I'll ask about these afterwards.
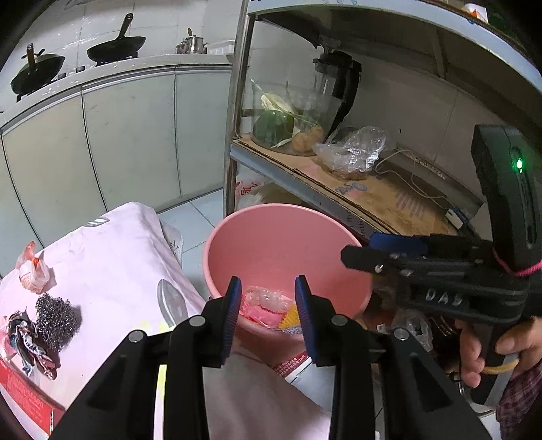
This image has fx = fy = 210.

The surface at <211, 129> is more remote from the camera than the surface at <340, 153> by 54 cm.
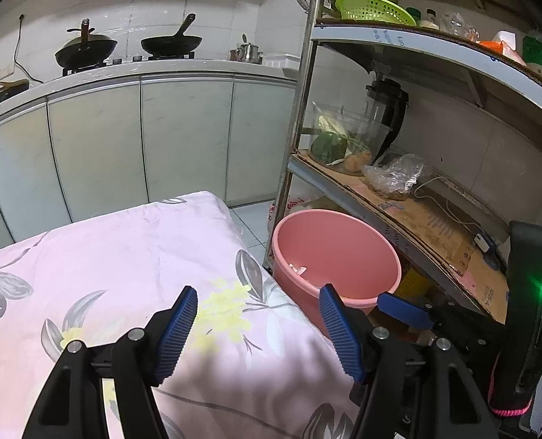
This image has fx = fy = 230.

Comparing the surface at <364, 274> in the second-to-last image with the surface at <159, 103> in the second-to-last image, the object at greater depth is the surface at <159, 103> in the second-to-last image.
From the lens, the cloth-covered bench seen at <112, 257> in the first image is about 21 cm away.
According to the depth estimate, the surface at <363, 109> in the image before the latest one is 56 cm from the camera.
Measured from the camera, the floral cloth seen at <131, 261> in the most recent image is 27 cm away.
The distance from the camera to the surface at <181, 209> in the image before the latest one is 103 cm.
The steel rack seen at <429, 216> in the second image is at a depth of 44 cm.
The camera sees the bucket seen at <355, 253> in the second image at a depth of 44 cm.
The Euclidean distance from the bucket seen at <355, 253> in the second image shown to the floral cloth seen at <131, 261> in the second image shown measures 40 cm.
